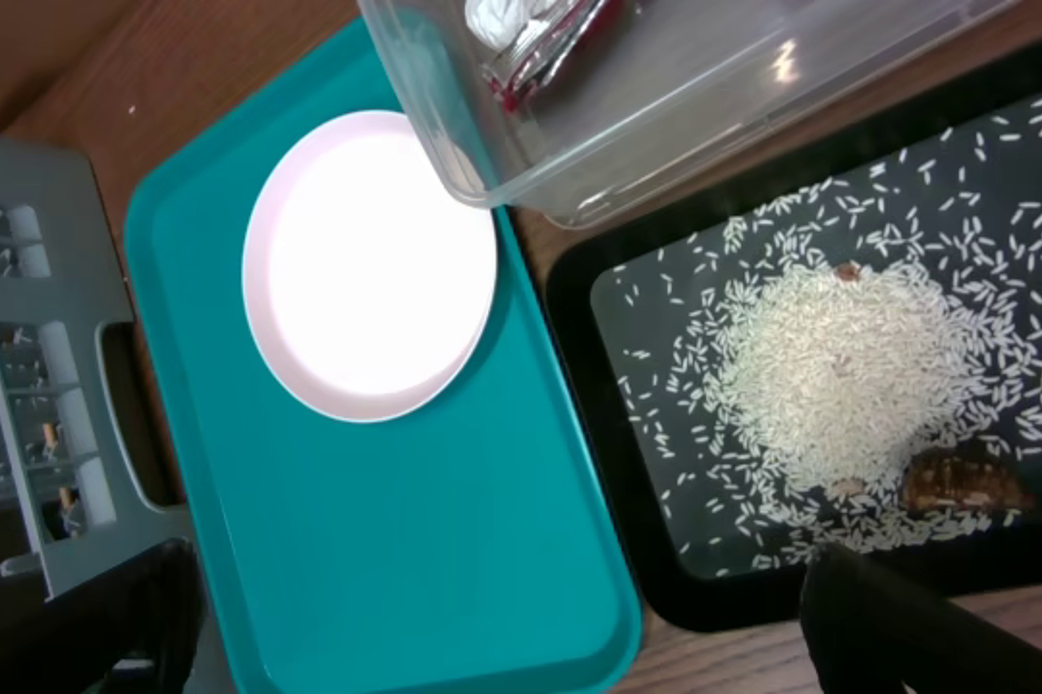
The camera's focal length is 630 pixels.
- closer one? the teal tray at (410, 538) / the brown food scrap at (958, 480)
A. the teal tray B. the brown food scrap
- B
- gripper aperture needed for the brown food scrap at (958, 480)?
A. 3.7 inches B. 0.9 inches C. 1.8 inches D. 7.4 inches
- B
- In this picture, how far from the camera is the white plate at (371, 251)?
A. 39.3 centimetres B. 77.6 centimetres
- A
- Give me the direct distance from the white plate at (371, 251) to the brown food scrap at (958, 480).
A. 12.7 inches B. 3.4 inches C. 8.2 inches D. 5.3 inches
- A
